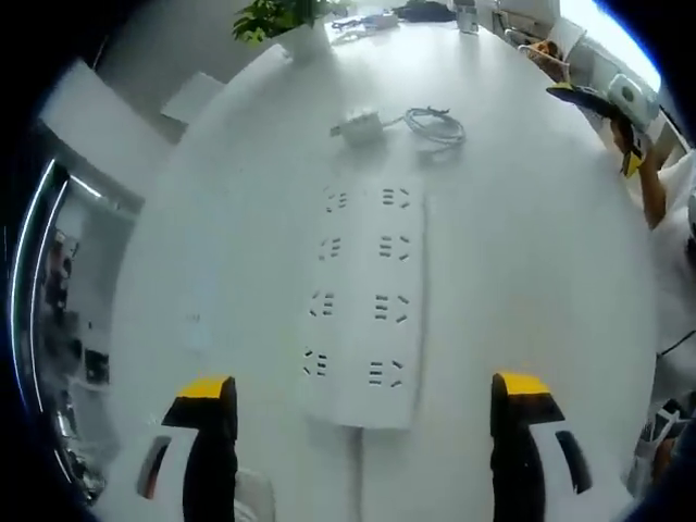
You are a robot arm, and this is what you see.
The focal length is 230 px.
**Question:** I'm wondering whether the long white plastic power strip at pixel (x=362, y=305) is less wide than 4cm. Answer yes or no.
**Answer:** No

**Question:** What is the Euclidean distance between the long white plastic power strip at pixel (x=362, y=305) and the white cube charger at pixel (x=358, y=123)? [cm]
**Answer:** 20.4cm

**Question:** What depth would a depth sensor at the camera report for the long white plastic power strip at pixel (x=362, y=305)? [cm]
**Answer:** 16.0cm

